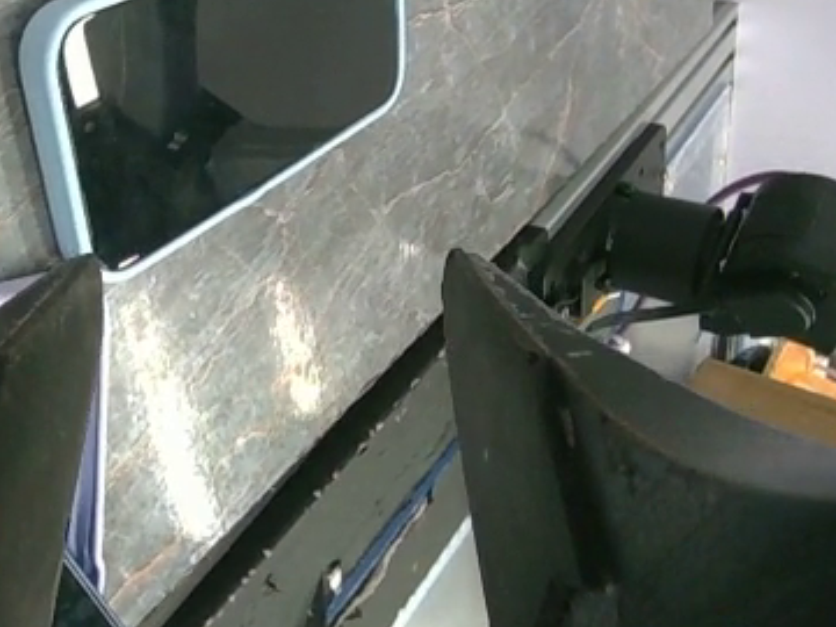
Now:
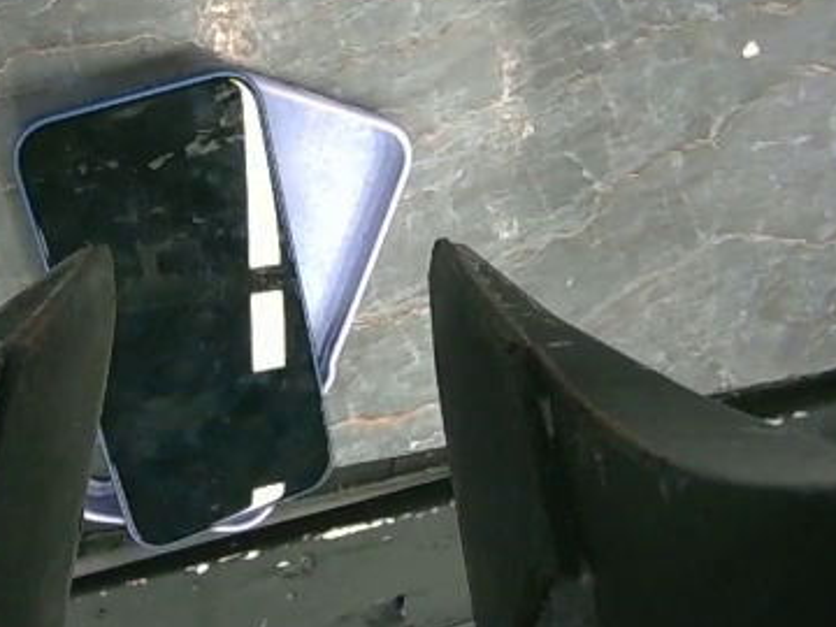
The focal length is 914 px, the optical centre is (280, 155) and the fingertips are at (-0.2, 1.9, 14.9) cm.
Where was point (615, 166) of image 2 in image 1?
[292, 191]
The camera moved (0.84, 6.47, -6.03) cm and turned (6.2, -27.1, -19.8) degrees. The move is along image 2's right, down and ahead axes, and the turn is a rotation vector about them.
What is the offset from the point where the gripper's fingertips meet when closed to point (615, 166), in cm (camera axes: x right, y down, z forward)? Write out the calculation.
In image 1: (292, 191)
Lens distortion: small
Corrected for the turn = (292, 191) rotated by (-6.2, 27.1, 19.8) degrees = (722, 386)
Disparity in y = 386 - 166 = 220 px
Pixels from centre = 386 - 155 = 231 px
Depth = (focal length × move down - pixels from centre × move ahead) / disparity = (914 × 6.47 - 231 × (-6.03)) / 220 = (5913.58 - (-1392.93)) / 220 = 7306.51 / 220 = 33.2 cm
Right of the camera = (x - centre x) × depth / focal length = (615 - 280) × 33.2 / 914 = 12.2 cm
Down from the camera = (y - centre y) × depth / focal length = (166 - 155) × 33.2 / 914 = 0.4 cm
From the fingertips = (right, down, depth) - fingertips = (12.2, 0.4, 33.2) - (-0.2, 1.9, 14.9) = (12.4, -1.5, 18.3) cm
Would the fingertips close on that exact spot? no
